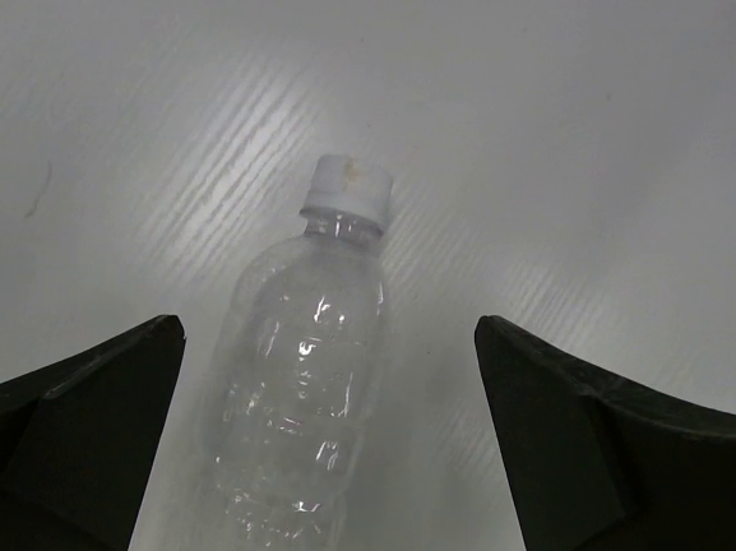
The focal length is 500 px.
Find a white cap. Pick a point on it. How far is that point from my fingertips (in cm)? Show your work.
Where the fingertips would meet: at (327, 325), depth: about 14.9 cm
White cap: at (352, 186), depth: about 21.7 cm
Ahead = object depth - fingertip depth = 21.7 - 14.9 = 6.8 cm
Right of the fingertips: about 0.8 cm
Down from the fingertips: about -5.3 cm
Straight-line distance = sqrt(ahead^2 + right^2 + down^2) = sqrt(6.8^2 + 0.8^2 + (-5.3)^2) = 8.7 cm
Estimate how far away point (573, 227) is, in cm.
22.7
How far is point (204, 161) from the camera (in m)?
0.212
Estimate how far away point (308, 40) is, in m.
0.218
